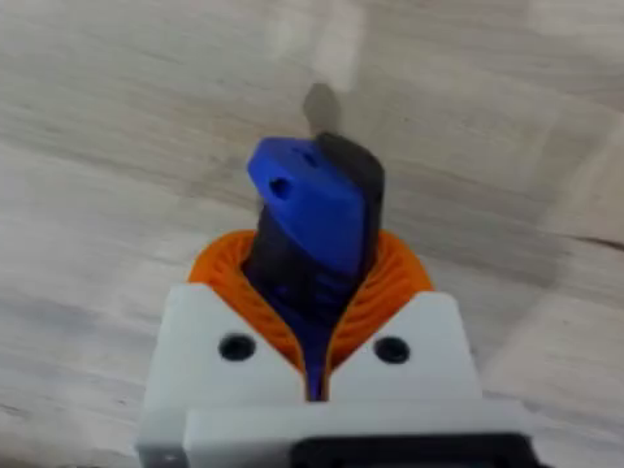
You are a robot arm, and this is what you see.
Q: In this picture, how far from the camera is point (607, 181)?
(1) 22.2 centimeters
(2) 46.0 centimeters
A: (1) 22.2 centimeters
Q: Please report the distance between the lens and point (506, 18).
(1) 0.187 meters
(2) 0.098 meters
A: (1) 0.187 meters
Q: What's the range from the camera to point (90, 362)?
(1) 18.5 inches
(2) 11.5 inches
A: (2) 11.5 inches
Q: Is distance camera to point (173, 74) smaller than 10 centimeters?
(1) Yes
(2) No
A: (2) No
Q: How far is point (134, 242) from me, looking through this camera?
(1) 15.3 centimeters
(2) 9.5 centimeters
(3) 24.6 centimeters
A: (3) 24.6 centimeters
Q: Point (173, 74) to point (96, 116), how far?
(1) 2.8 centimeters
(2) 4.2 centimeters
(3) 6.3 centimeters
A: (2) 4.2 centimeters
